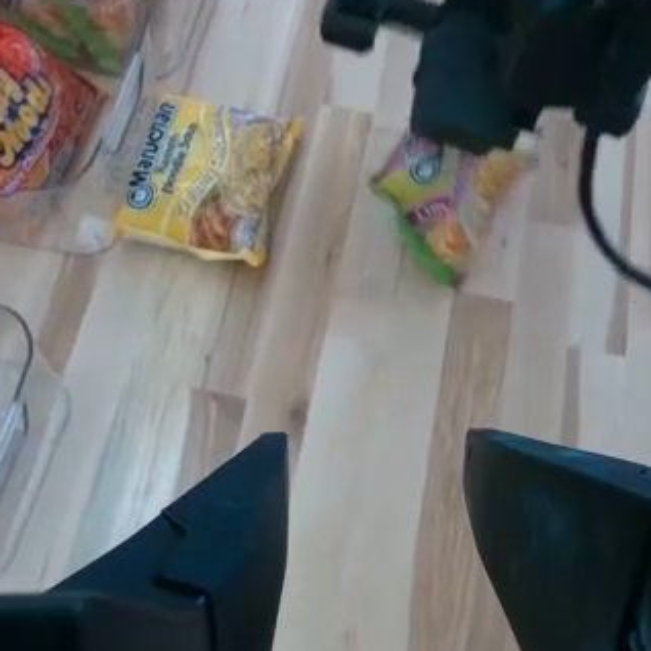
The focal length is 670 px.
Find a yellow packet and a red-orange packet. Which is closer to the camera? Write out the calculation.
Yellow packet: at (215, 150), depth ≈ 48.9 cm
Red-orange packet: at (3, 115), depth ≈ 44.0 cm
Depths: 44.0 < 48.9
Closer: red-orange packet
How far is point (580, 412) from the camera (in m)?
0.476
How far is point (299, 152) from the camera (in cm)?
54.1
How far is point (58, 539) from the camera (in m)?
0.430
